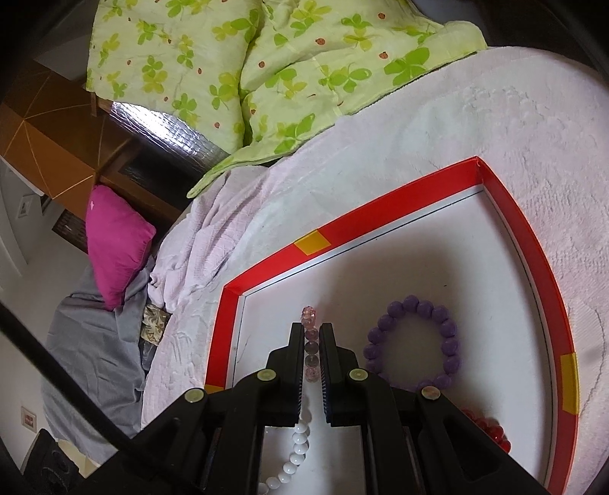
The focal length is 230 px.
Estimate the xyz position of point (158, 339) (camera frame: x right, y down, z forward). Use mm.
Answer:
(-414, 196, 529)

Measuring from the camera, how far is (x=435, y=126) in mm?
179

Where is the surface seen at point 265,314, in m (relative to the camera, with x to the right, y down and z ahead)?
(-0.041, 0.043, 0.217)

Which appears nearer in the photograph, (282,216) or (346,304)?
(346,304)

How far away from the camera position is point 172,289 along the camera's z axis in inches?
19.22

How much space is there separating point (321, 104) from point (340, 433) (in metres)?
0.493

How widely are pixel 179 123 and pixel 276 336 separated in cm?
83.4

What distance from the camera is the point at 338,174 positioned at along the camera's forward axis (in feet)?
0.844

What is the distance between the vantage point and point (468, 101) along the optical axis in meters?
0.160

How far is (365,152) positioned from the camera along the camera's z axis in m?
0.241

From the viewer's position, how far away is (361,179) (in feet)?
0.737

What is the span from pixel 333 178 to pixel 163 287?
50.2 cm

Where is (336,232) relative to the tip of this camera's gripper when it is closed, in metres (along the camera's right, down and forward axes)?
(0.020, -0.063, 0.043)

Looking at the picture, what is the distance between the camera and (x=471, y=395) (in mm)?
79

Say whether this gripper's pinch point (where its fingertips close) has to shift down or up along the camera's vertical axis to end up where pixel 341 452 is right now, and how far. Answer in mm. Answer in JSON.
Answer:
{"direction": "down", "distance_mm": 74}

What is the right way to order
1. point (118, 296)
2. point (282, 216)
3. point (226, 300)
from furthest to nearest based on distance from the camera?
1. point (118, 296)
2. point (282, 216)
3. point (226, 300)

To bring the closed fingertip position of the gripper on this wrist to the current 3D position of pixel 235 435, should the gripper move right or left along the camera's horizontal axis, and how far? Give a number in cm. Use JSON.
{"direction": "left", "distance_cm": 2.1}

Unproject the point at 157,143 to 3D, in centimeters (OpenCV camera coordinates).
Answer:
(-59.1, -49.0, 67.6)

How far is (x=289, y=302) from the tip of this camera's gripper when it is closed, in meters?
0.072

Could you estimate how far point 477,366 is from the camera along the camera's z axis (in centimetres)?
8.5

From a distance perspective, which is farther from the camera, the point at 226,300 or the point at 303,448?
the point at 226,300

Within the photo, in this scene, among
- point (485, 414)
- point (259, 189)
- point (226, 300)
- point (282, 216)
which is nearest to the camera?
point (485, 414)

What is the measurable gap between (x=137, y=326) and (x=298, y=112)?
703mm

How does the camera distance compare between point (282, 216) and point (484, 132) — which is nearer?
point (484, 132)

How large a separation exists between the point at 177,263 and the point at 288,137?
0.345 meters

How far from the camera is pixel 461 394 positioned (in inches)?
3.29

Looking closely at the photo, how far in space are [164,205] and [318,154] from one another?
685mm
